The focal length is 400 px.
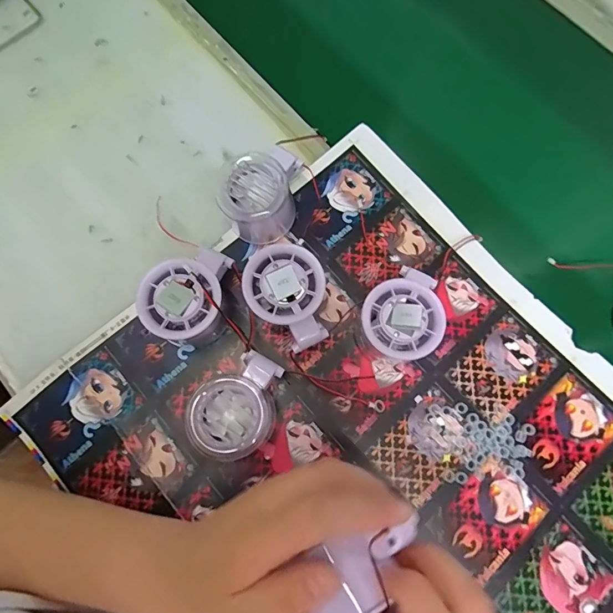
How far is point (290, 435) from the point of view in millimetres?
320

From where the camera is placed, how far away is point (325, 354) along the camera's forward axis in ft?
1.109

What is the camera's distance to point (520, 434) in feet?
1.051

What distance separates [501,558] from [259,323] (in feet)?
0.835

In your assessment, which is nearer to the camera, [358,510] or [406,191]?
[358,510]

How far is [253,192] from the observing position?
322 mm

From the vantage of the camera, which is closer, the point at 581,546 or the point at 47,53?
the point at 581,546

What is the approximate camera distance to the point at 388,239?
360 mm

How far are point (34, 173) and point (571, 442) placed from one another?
20.28 inches

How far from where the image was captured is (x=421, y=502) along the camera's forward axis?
307 mm

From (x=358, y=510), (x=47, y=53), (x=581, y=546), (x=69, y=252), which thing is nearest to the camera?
(x=358, y=510)

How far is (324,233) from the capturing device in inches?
14.09

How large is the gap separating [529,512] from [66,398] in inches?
14.54

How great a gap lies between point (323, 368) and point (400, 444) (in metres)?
0.085

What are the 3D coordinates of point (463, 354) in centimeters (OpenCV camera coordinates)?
(13.2, 4.0, 33.9)

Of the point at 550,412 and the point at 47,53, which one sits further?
the point at 47,53

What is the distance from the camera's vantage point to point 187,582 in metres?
0.204

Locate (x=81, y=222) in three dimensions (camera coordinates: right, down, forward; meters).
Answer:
(-0.198, -0.074, 0.355)

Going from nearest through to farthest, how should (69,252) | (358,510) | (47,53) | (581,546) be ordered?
1. (358,510)
2. (581,546)
3. (69,252)
4. (47,53)

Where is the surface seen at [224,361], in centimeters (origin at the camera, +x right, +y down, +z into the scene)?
(-6.8, 4.6, 33.5)

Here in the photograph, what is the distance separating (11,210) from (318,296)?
0.959 feet

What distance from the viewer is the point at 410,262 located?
1.178 feet

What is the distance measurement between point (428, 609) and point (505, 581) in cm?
16.1
